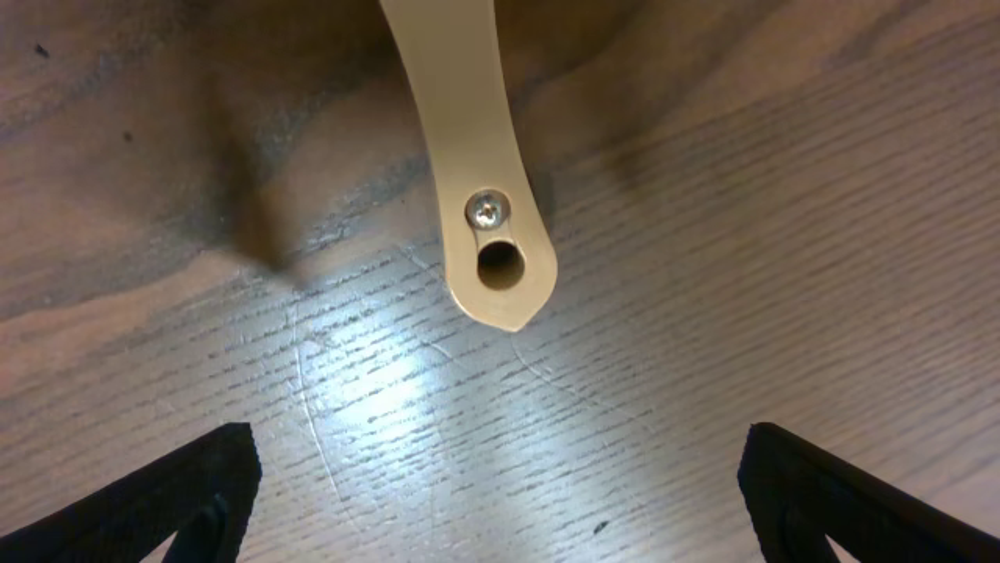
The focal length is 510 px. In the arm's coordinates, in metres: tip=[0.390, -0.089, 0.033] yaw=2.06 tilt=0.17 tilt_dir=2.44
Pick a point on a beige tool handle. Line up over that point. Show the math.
Beige tool handle: pixel (502, 268)
Spot straight below the gripper: (469, 351)
Gap right in the image ≈ 0.007 m
Gap up in the image ≈ 0.028 m
Image right, in the arm's axes = (cos(yaw), sin(yaw)) = (cos(2.06), sin(2.06)) = (-0.470, 0.883)
Image up, in the arm's axes = (-sin(yaw), cos(yaw)) = (-0.883, -0.470)
Move = gap right × image right + gap up × image up = 0.007 × (-0.470, 0.883) + 0.028 × (-0.883, -0.470) = (-0.028, -0.007) m
Target = tip + move = (0.390, -0.089) + (-0.028, -0.007) = (0.362, -0.096) m
Distance to move = √((-0.028)² + (-0.007)²) = 0.029 m
Already lined up (within 0.02 m)? 0.029 ≥ 0.02, so no
